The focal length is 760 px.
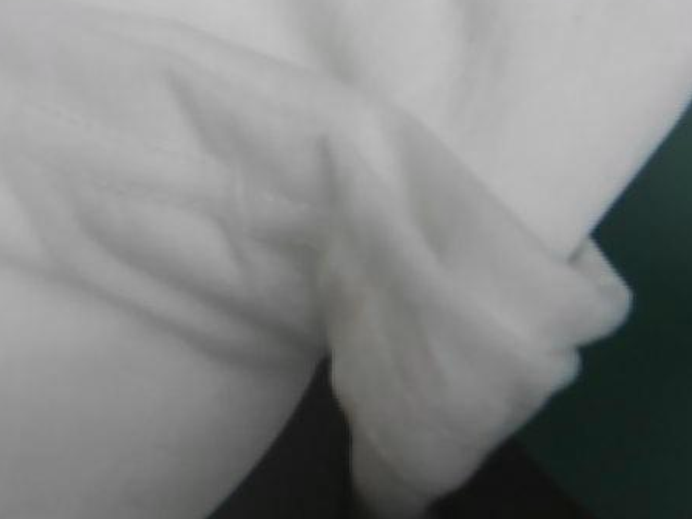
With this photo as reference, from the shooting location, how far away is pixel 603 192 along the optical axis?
10.1cm

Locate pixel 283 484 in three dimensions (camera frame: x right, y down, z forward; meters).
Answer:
(-0.007, 0.024, 0.085)

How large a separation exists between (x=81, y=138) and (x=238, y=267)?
0.03 meters

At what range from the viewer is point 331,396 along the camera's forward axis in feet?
0.35

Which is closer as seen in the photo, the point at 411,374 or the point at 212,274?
the point at 411,374

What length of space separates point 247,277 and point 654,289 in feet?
0.22

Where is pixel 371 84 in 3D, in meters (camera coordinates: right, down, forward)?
(0.004, -0.025, 0.107)

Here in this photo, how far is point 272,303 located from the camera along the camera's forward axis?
0.12 meters

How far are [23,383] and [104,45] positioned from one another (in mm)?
54

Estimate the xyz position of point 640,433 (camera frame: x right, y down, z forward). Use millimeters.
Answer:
(51, 30, 132)

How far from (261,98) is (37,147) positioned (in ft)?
0.13

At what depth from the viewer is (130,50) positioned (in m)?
0.12

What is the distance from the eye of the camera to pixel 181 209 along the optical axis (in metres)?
0.12

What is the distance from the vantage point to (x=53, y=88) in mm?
121

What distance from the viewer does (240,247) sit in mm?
116

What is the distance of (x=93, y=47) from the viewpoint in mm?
117

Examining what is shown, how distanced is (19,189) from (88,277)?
0.059 ft

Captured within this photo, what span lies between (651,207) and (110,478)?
0.314 ft

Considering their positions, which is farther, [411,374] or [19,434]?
[19,434]

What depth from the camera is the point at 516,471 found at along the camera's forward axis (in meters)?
0.09

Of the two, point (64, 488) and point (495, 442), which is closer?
point (495, 442)
